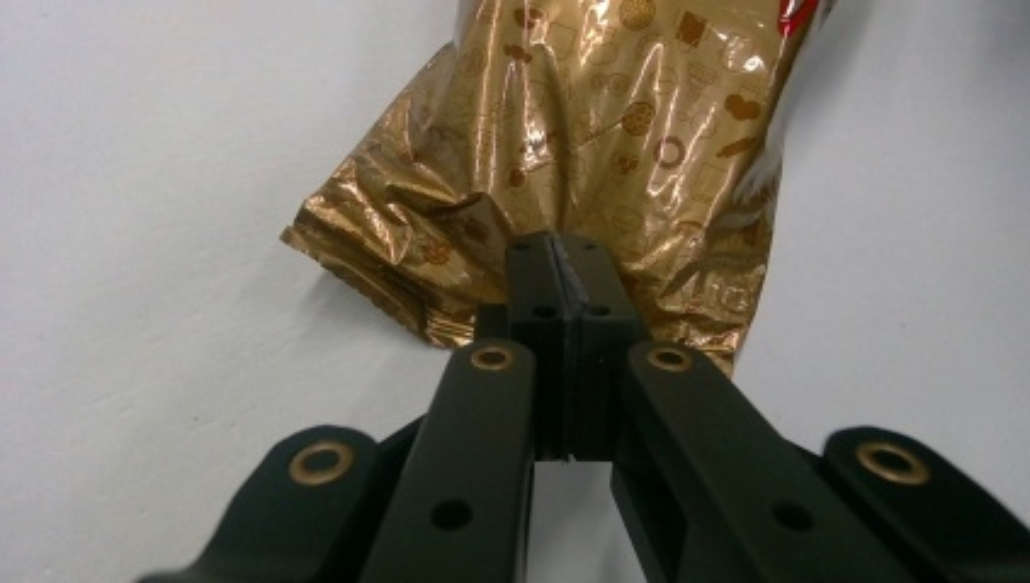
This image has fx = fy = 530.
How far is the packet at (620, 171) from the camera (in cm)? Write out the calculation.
Real size ~ 8.0 cm
Opposite edges: (356, 149), (777, 185)
Size in the image = sqrt((777 - 356)**2 + (185 - 149)**2) = 423 px
Depth = focal length * real size / size in the image = 530 * 8.0 / 423 = 10.0 cm
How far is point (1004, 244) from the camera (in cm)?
12.7
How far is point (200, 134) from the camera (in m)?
0.131
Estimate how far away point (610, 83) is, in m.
0.096
